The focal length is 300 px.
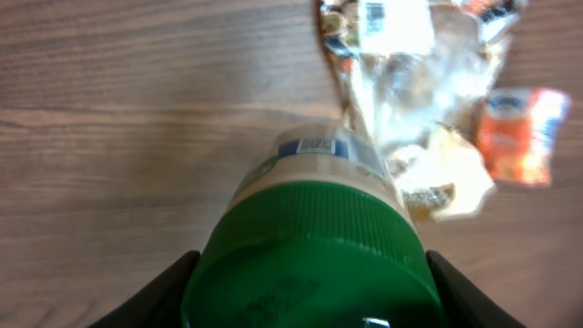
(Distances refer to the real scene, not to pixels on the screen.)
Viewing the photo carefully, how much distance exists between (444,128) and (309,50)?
0.12 meters

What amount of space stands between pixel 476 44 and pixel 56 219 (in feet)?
1.15

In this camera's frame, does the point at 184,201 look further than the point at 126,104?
Yes

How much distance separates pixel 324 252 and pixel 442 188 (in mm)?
209

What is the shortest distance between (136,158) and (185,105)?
2.22 inches

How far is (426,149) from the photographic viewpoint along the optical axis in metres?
0.23

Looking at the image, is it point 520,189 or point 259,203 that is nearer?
point 259,203

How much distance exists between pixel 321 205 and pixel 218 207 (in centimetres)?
19.4

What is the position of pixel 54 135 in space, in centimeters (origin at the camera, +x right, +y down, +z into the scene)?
(-17.5, -2.2, 21.5)

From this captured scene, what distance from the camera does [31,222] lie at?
0.23 metres

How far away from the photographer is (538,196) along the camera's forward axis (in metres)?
0.30

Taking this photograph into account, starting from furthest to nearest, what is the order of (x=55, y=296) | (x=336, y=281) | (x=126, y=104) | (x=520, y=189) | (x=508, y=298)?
(x=508, y=298) > (x=520, y=189) > (x=55, y=296) > (x=126, y=104) > (x=336, y=281)

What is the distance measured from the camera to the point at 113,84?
214 millimetres

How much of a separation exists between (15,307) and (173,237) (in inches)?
5.40

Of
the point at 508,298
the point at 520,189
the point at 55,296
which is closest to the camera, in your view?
the point at 55,296

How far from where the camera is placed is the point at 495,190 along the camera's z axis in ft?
0.96

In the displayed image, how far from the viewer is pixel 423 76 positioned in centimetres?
21.6

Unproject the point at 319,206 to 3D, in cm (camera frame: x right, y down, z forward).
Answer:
(0.6, 1.0, 7.0)

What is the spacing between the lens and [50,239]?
0.760ft

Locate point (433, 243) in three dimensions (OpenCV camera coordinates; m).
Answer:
(0.141, 0.079, 0.296)

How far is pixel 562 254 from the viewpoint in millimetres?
331

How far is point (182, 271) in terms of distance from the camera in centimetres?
7.5
